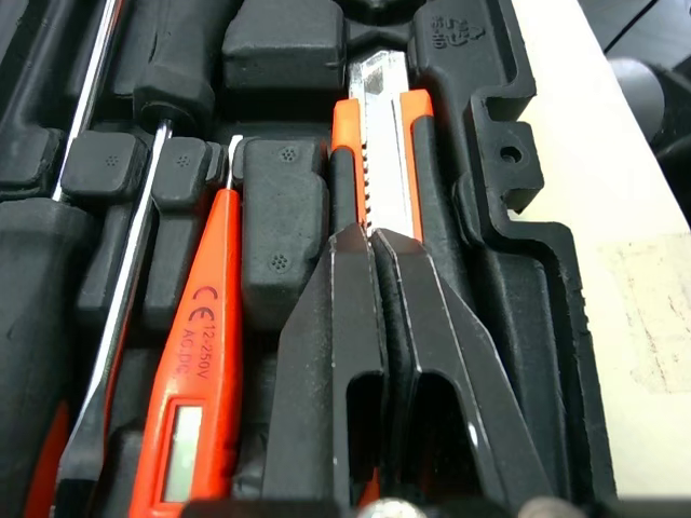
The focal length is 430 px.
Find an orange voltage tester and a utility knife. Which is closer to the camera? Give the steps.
Orange voltage tester: pixel (194, 356), depth ≈ 9.0 cm
Utility knife: pixel (382, 130), depth ≈ 12.0 cm
Comparison: 9.0 < 12.0
Closer to the camera: orange voltage tester
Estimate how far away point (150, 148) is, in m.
0.122
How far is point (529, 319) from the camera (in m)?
0.095
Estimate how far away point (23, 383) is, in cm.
8.6
